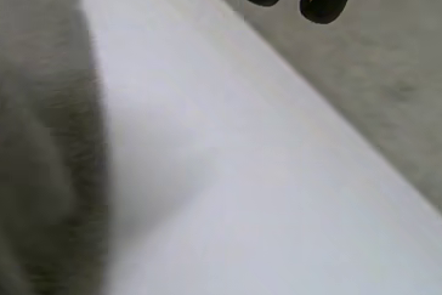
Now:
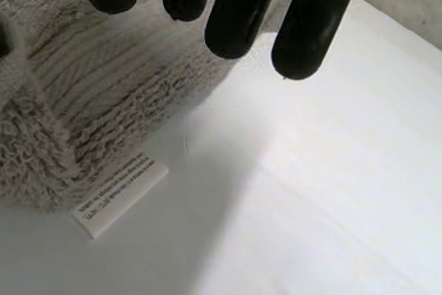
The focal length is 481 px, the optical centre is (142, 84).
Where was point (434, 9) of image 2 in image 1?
out of view
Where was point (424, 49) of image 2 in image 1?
out of view
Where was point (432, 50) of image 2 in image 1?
out of view
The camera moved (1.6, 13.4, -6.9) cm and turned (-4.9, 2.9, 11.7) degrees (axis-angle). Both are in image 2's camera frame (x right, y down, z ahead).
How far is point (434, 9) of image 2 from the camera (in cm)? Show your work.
Match in image 1: out of view, so can't triangulate
Estimated depth ≈ 62.3 cm
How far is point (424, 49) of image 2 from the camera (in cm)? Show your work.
Match in image 1: out of view, so can't triangulate
Estimated depth ≈ 60.0 cm
